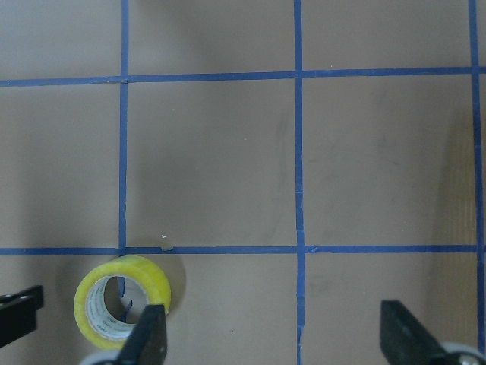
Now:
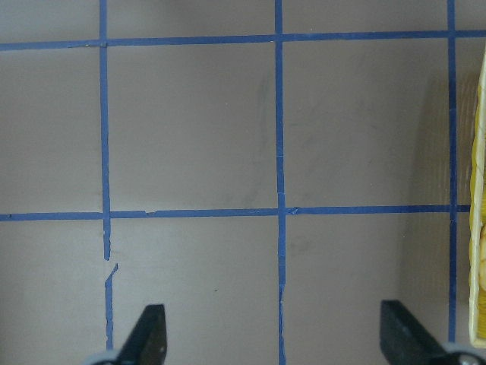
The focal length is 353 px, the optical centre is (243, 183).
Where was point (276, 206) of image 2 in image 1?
[295, 244]
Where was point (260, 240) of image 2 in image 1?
[278, 279]
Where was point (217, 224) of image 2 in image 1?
[234, 262]
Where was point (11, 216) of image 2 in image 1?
[27, 250]
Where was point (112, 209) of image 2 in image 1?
[127, 245]
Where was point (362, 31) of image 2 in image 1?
[383, 68]
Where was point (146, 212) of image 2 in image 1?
[163, 249]
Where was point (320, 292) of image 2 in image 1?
[340, 335]
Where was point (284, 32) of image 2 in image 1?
[304, 68]
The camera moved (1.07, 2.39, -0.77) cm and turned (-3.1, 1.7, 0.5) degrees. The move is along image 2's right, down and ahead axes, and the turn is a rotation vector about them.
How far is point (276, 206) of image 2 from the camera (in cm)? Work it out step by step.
Match in image 1: (295, 244)
Lens distortion: small
Corrected for the turn = (295, 244) rotated by (3.1, -1.7, -0.5) degrees = (284, 224)
Parallax in y = 224 - 206 = 18 px
Pixels from centre = 224 - 183 = 41 px
Depth = (focal length * move down - pixels from centre * move ahead) / parallax = (353 * 2.39 - 41 * (-0.77)) / 18 = (843.67 - (-31.57)) / 18 = 875.24 / 18 = 48.6 cm
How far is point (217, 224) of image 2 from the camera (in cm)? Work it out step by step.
Match in image 1: (234, 262)
Lens distortion: small
Corrected for the turn = (234, 262) rotated by (3.1, -1.7, -0.5) degrees = (224, 242)
Parallax in y = 242 - 224 = 18 px
Pixels from centre = 242 - 183 = 59 px
Depth = (focal length * move down - pixels from centre * move ahead) / parallax = (353 * 2.39 - 59 * (-0.77)) / 18 = (843.67 - (-45.43)) / 18 = 889.1 / 18 = 49.4 cm
